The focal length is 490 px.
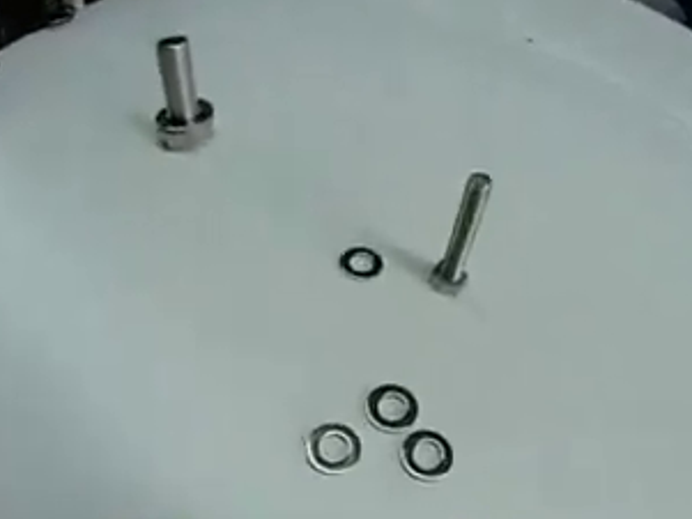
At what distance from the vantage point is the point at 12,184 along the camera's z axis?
0.258 m

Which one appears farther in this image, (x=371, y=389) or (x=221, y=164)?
(x=221, y=164)

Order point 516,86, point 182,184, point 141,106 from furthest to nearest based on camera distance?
1. point 516,86
2. point 141,106
3. point 182,184

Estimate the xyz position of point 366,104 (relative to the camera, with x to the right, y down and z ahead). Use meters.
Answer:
(0.015, -0.106, 0.321)

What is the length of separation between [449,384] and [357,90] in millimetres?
229

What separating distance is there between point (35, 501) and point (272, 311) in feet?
0.412

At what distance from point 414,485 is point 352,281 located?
9.4cm

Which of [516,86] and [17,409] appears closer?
[17,409]

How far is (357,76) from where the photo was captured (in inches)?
13.73

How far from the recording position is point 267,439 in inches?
6.48

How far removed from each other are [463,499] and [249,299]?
0.393ft

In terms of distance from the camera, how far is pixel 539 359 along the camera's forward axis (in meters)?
0.195

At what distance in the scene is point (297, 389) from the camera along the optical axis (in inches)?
7.05

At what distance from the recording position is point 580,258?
23.8cm

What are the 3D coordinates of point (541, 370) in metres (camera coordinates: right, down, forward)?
(0.084, 0.045, 0.191)

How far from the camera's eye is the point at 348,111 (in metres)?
0.314

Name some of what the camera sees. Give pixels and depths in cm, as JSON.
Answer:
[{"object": "white table", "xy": [637, 327], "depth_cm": 21.1}, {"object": "slim threaded stud", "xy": [460, 230], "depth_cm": 19.4}]

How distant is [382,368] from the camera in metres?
0.188
